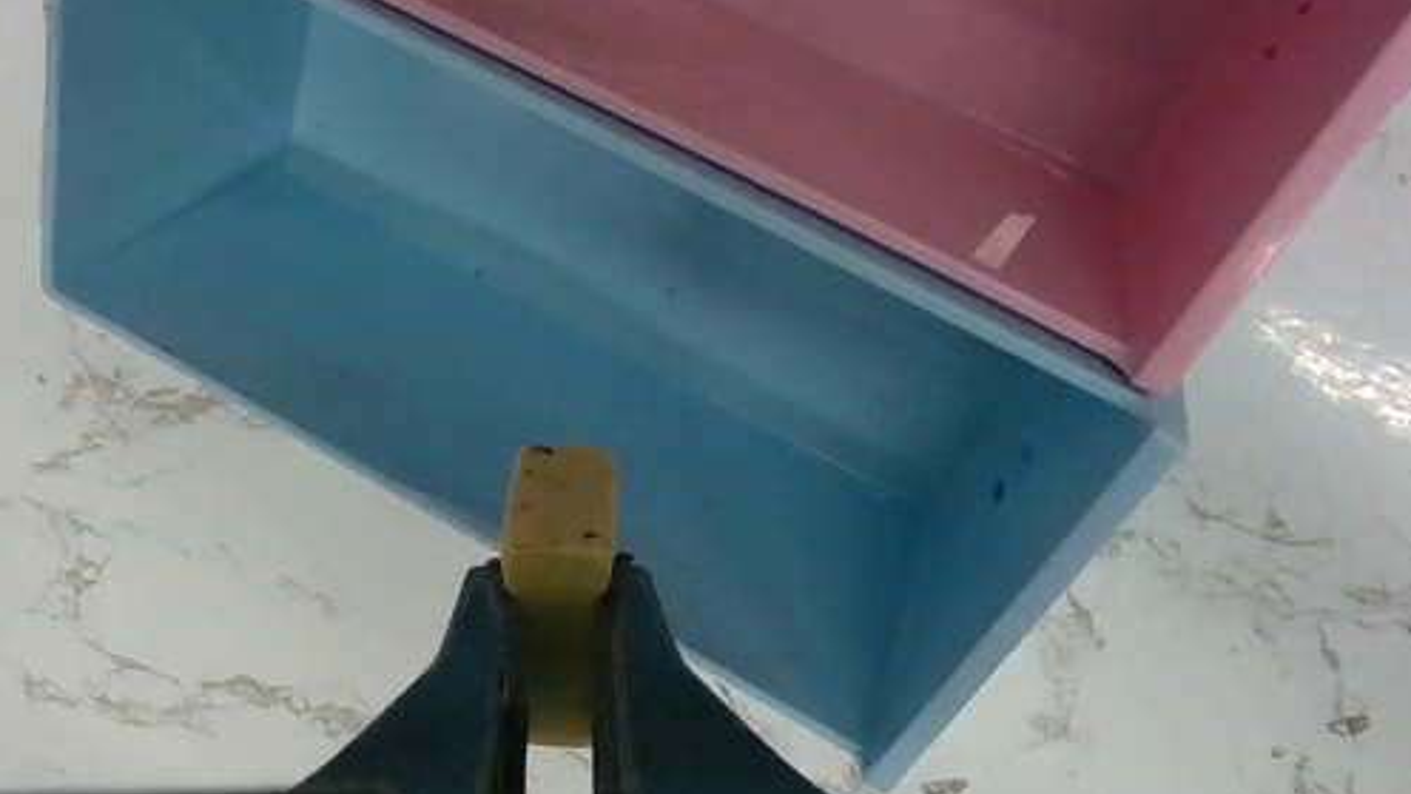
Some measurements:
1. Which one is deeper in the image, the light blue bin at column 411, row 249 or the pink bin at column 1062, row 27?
light blue bin
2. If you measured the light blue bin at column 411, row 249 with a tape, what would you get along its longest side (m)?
0.163
